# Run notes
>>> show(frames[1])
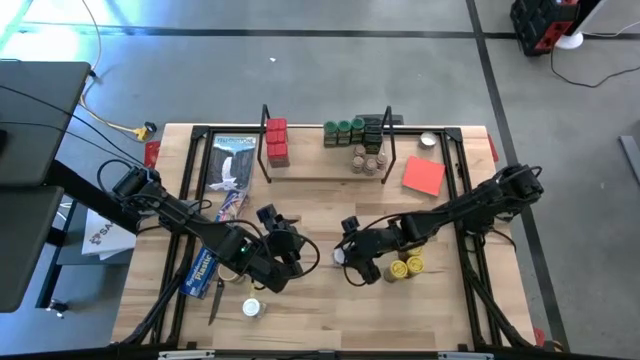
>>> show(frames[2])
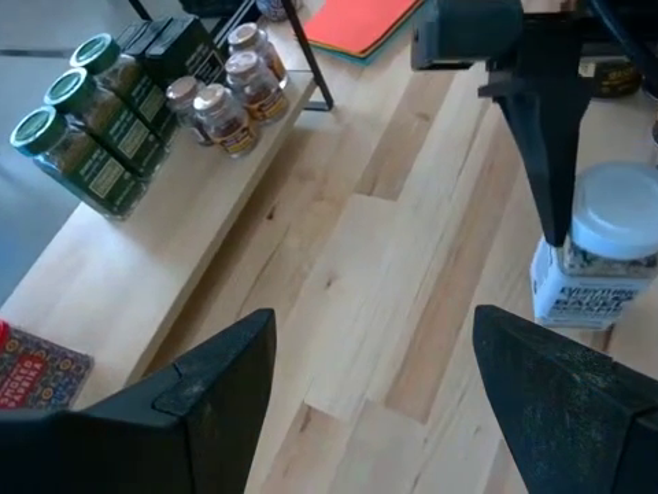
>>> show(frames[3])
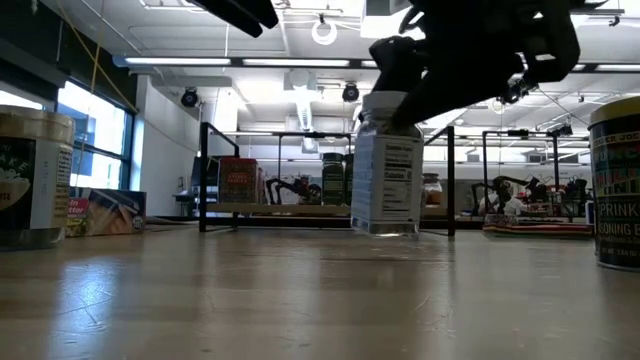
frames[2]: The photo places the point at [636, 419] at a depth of 5.7 centimetres.
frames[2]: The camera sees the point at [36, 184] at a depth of 223.6 centimetres.
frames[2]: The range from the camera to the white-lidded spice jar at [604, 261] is 19.6 centimetres.
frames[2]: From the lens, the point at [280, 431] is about 31.6 centimetres away.
